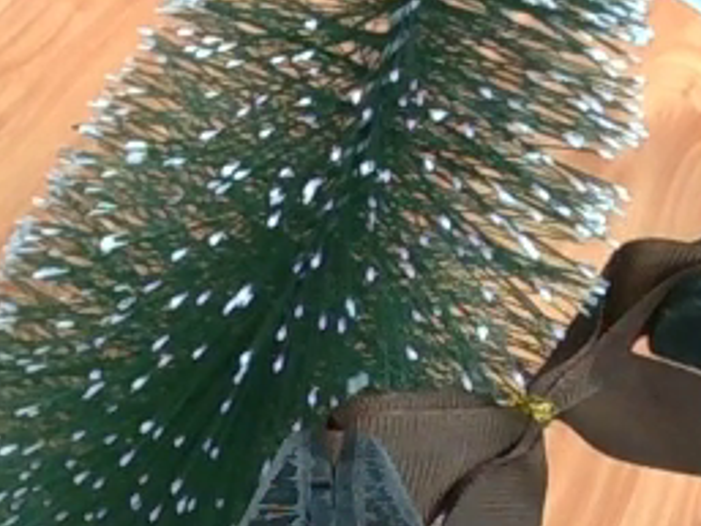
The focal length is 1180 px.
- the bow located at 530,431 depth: 162 millimetres
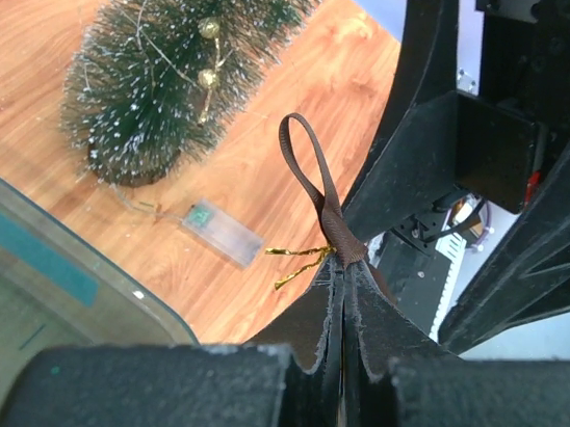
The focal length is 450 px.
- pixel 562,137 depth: 168 millimetres
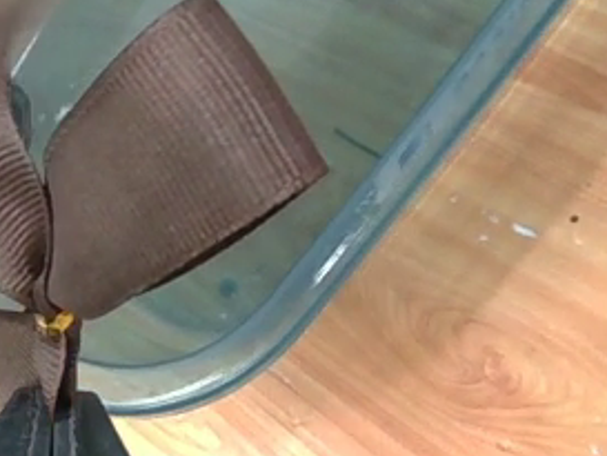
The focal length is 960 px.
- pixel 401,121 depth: 392 millimetres
